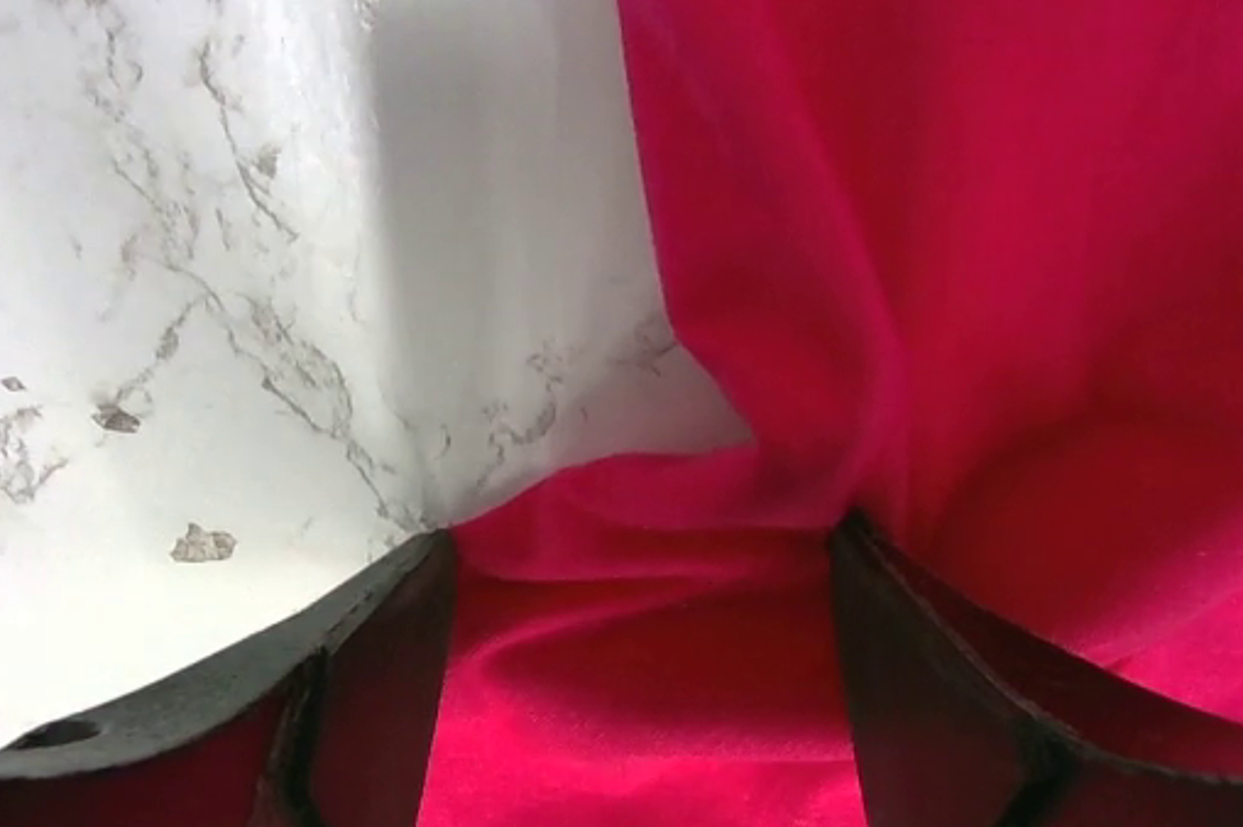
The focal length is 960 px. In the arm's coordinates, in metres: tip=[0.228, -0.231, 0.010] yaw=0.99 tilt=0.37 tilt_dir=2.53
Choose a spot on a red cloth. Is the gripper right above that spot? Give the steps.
Red cloth: pixel (1028, 133)
Spot straight below the gripper: (636, 552)
Offset right in the image ~ 0.047 m
Offset up in the image ~ 0.065 m
Image right, in the arm's axes = (cos(yaw), sin(yaw)) = (cos(0.99), sin(0.99)) = (0.549, 0.836)
Image up, in the arm's axes = (-sin(yaw), cos(yaw)) = (-0.836, 0.549)
Move = offset right * image right + offset up * image up = 0.047 * (0.549, 0.836) + 0.065 * (-0.836, 0.549) = (-0.029, 0.075) m
Goal = tip + move = (0.228, -0.231) + (-0.029, 0.075) = (0.199, -0.156) m
Distance to move = sqrt((-0.029)**2 + 0.075**2) = 0.080 m
Lined up (within 0.02 m)? 0.080 >= 0.02, so no
